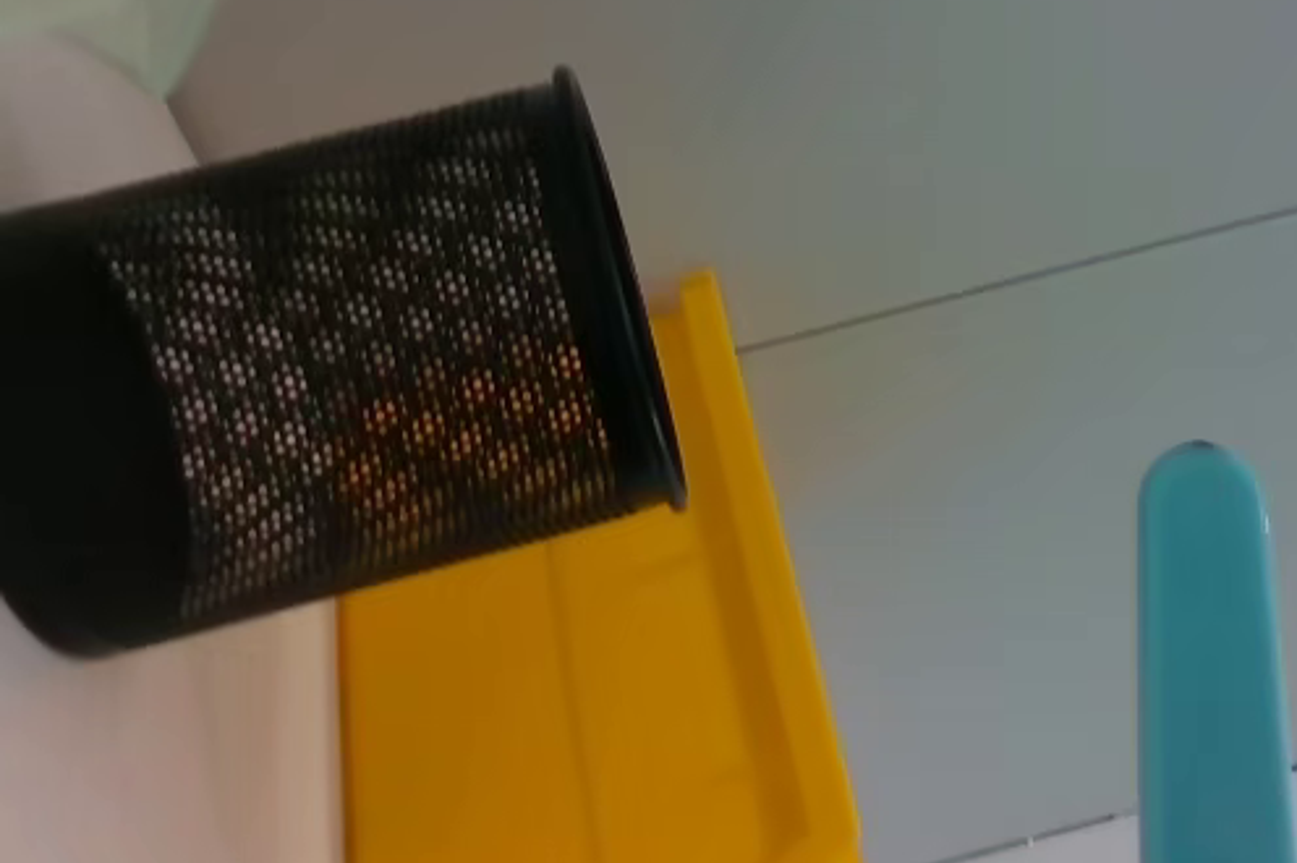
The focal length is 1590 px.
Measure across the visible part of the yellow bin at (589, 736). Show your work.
Real size ≈ 12.7 cm
Edges: (341, 612), (799, 597)
Apparent size = sqrt((799 - 341)^2 + (612 - 597)^2) = 458 px
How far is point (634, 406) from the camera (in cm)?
25.3
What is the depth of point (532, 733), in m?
0.40
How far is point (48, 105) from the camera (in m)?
0.32
